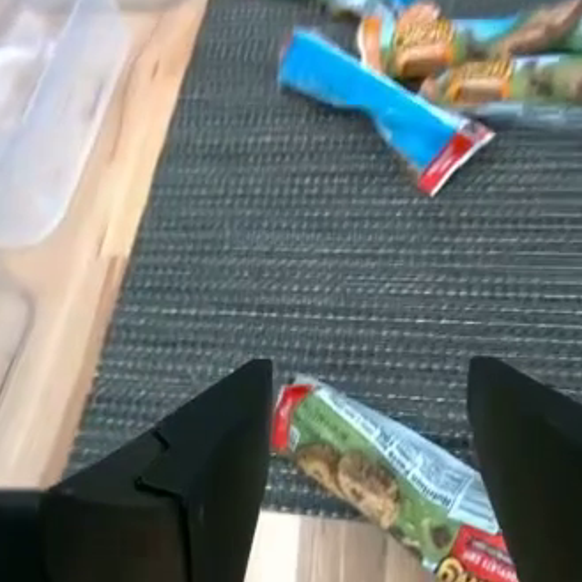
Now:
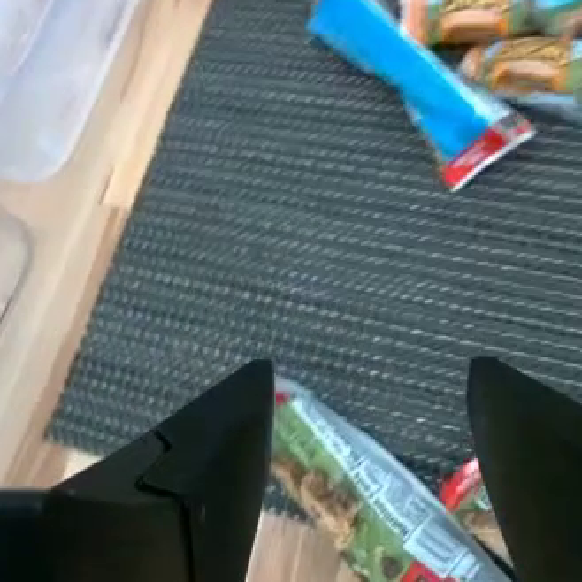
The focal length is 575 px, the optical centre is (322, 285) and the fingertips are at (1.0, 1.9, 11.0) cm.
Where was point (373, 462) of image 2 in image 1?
[402, 442]
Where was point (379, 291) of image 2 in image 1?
[379, 290]
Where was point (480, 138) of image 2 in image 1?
[448, 144]
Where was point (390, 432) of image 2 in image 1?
[413, 415]
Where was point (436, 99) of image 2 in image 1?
[404, 117]
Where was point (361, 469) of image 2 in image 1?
[394, 449]
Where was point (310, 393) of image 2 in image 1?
[331, 387]
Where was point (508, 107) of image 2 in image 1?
[467, 117]
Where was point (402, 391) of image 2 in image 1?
[417, 376]
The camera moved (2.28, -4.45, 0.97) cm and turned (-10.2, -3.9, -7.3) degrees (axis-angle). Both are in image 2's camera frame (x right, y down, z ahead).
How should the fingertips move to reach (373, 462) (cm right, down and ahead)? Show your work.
Same point in image 1: (402, 442)
Lens distortion: small
With the camera's turn undone = (402, 442) rotated by (10.2, 3.9, 7.3) degrees = (425, 348)
Parallax in y = 348 − 462 = -114 px
Pixels from centre = 348 − 285 = 63 px
Depth = (focal length × move down − pixels from centre × move ahead) / parallax = (575 × (-4.45) − 63 × 0.97) / (-114) = (-2558.75 − 61.11) / (-114) = -2619.86 / (-114) = 23.0 cm
Right of the camera = (x − centre x) × depth / focal length = (373 − 322) × 23.0 / 575 = 2.0 cm
Down from the camera = (y − centre y) × depth / focal length = (462 − 285) × 23.0 / 575 = 7.1 cm
From the fingertips = (right, down, depth) − fingertips = (2.0, 7.1, 23.0) − (1.0, 1.9, 11.0) = (1.0, 5.2, 12.0) cm
Between the fingers? no
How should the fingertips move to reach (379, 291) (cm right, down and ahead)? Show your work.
Same point in image 1: (379, 290)
Lens distortion: small
With the camera's turn undone = (379, 290) rotated by (10.2, 3.9, 7.3) degrees = (425, 196)
Parallax in y = 196 − 291 = -95 px
Pixels from centre = 196 − 285 = -89 px
Depth = (focal length × move down − pixels from centre × move ahead) / parallax = (575 × (-4.45) − (-89) × 0.97) / (-95) = (-2558.75 − (-86.33)) / (-95) = -2472.42 / (-95) = 26.0 cm
Right of the camera = (x − centre x) × depth / focal length = (379 − 322) × 26.0 / 575 = 2.6 cm
Down from the camera = (y − centre y) × depth / focal length = (291 − 285) × 26.0 / 575 = 0.3 cm
From the fingertips = (right, down, depth) − fingertips = (2.6, 0.3, 26.0) − (1.0, 1.9, 11.0) = (1.6, -1.6, 15.0) cm
Between the fingers? no
